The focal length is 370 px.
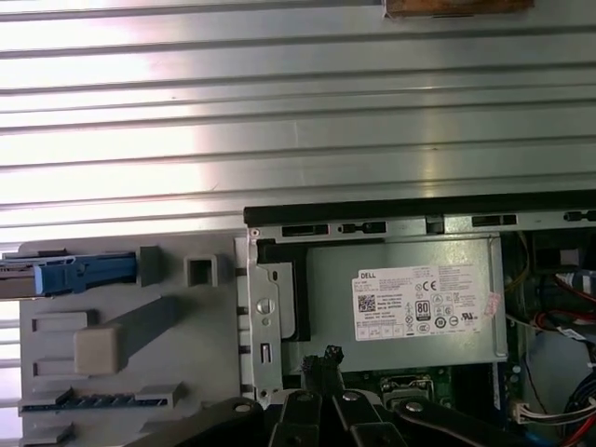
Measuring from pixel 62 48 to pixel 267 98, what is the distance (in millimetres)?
221

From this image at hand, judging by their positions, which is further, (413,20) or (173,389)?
(413,20)

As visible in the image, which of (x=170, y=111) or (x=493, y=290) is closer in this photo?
(x=493, y=290)

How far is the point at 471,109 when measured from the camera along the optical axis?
0.39m

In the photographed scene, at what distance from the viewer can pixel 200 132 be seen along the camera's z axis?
0.38 metres

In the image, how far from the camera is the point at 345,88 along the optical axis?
1.261ft

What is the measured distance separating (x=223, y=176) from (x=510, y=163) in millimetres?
302

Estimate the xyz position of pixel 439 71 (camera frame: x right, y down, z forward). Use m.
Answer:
(0.149, -0.165, 0.387)

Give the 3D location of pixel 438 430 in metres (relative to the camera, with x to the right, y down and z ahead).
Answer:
(0.038, 0.055, 0.099)

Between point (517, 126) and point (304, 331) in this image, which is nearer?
point (304, 331)

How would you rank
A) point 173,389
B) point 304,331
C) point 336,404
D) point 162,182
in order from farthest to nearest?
point 162,182, point 173,389, point 304,331, point 336,404

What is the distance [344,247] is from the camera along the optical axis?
221 mm

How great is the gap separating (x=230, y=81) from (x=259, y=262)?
0.815ft

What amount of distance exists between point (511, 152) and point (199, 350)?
0.38m

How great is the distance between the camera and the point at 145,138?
0.38 metres

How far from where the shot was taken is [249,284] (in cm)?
20.8

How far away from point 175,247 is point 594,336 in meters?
0.37

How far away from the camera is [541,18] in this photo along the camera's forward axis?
0.39 m

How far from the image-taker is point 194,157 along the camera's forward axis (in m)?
0.38

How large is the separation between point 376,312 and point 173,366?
24.2 centimetres

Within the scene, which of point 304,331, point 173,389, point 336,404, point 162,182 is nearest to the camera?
point 336,404

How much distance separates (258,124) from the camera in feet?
1.25

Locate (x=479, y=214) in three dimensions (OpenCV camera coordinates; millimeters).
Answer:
(106, -8, 214)
